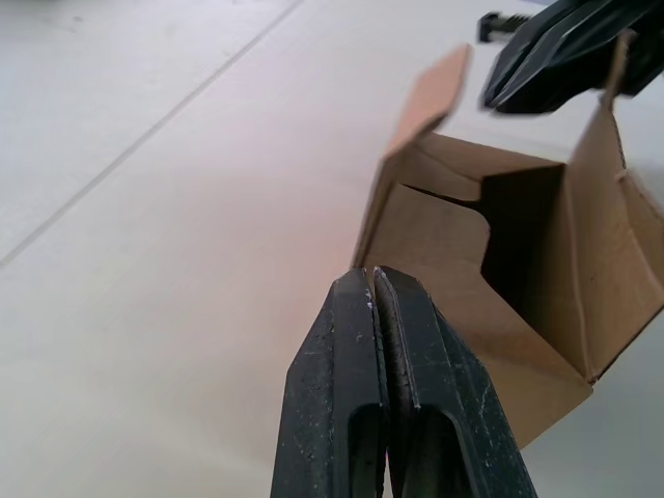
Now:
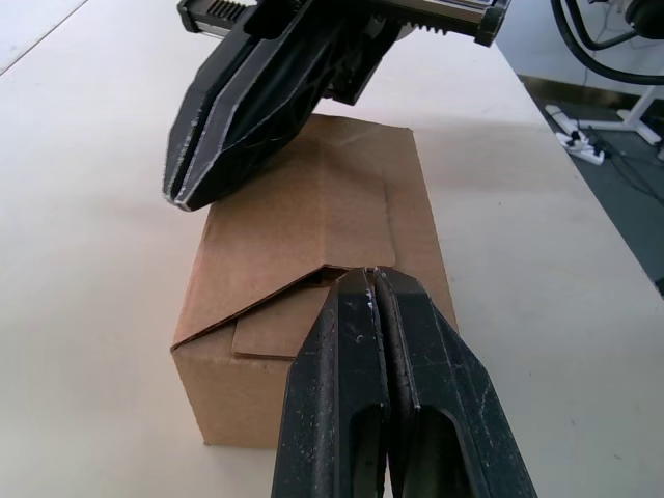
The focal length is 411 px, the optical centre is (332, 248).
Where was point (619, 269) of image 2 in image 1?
out of view
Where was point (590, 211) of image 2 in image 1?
out of view
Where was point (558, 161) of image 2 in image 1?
out of view
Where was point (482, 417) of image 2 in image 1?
on the gripper
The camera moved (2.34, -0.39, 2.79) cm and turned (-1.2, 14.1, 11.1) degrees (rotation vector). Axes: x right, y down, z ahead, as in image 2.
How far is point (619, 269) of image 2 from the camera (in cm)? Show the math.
Same point in image 1: out of view, so can't triangulate
Estimated depth ≈ 22.0 cm
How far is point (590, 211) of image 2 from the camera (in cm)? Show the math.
Same point in image 1: out of view, so can't triangulate
Estimated depth ≈ 25.4 cm
